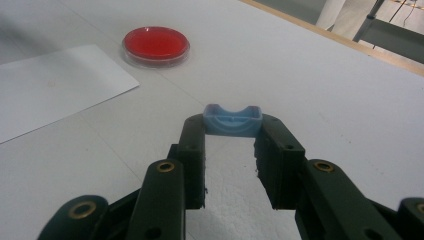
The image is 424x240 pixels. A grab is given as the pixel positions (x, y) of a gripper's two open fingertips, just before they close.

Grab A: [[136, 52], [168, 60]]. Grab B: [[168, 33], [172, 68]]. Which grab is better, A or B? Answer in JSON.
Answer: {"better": "B", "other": "too_narrow"}

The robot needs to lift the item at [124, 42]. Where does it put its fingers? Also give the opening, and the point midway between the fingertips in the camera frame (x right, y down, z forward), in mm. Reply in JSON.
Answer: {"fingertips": [[118, 49], [193, 50]], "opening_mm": 90, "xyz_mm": [-67, -86, 269]}

